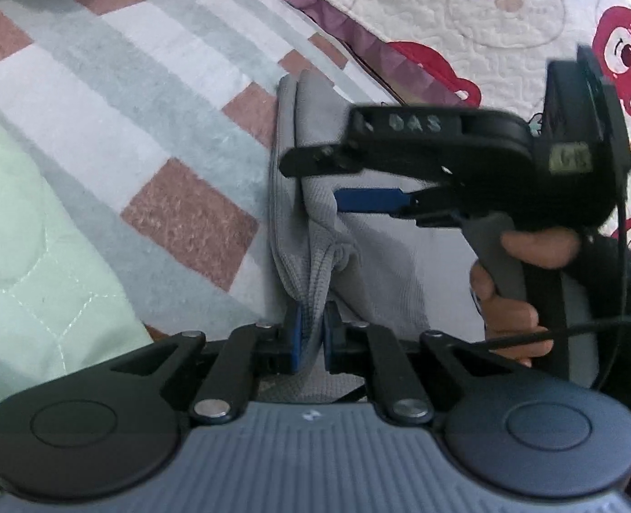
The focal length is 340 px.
Prompt: How far back is the spot at (x=184, y=307) relative to the spot at (x=380, y=460), as seen by the camera? Answer in a sentence.
Response: It's 96mm farther away.

Prompt: distance from camera to the spot at (x=524, y=83)? Tell me briefly.
Response: Looks like 468mm.

Prompt: distance the spot at (x=524, y=83) and the spot at (x=169, y=275)
Tell me briefly.
Response: 632mm

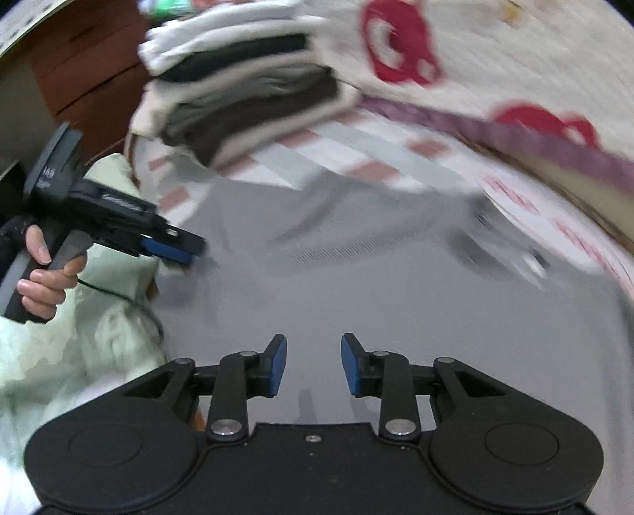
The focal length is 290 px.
Prompt: How far back is the spot at (x=78, y=214) relative to the spot at (x=214, y=415), as seen by the camera? Answer in a sentence.
Response: It's 125mm farther away.

Prompt: distance from camera to the spot at (x=122, y=54)? Tell me briefly.
Response: Looks like 487mm.

Prompt: distance the spot at (x=214, y=415) and the spot at (x=122, y=54)
Tell me briefly.
Response: 879mm

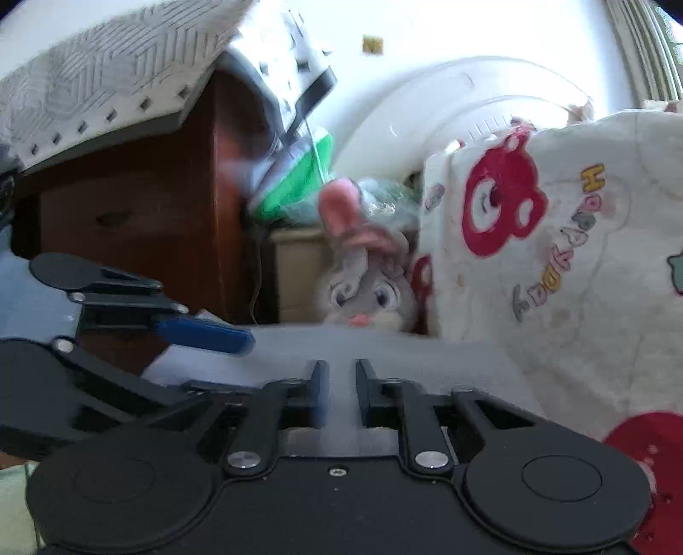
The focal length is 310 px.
Prompt: How far back is the spot at (x=448, y=311) relative to the spot at (x=233, y=516), as seen by the camera? Answer in a sentence.
Response: It's 518mm farther away.

Prompt: distance from camera to the spot at (x=77, y=235)? Tell me briefly.
Response: Looks like 370mm.

Prompt: distance the spot at (x=236, y=228) and the spot at (x=233, y=516)
Tell me briefly.
Response: 551mm

